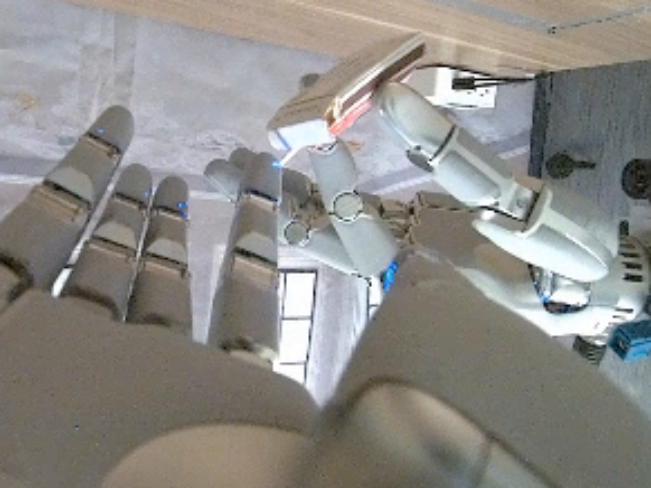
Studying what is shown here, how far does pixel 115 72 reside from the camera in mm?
570

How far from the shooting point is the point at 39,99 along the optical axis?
0.52 m

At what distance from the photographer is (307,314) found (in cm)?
79.6

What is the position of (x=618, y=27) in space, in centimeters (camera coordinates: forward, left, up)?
(63.0, -30.5, 22.0)

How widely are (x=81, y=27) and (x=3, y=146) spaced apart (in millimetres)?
164

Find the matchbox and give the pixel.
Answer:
(354,97)

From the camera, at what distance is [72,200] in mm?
100

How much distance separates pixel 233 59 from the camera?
671mm

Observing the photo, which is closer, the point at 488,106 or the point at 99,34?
the point at 99,34

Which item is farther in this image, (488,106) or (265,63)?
(488,106)

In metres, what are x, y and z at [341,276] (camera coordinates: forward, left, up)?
(0.827, -0.017, -0.047)

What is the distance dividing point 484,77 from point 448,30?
0.25 metres

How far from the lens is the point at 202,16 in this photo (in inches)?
22.90

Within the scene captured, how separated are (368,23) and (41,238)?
58.8cm

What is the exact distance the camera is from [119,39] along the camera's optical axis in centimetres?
56.9

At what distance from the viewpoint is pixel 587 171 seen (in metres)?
2.02

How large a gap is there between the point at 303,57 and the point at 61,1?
13.87 inches

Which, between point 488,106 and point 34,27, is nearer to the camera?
point 34,27
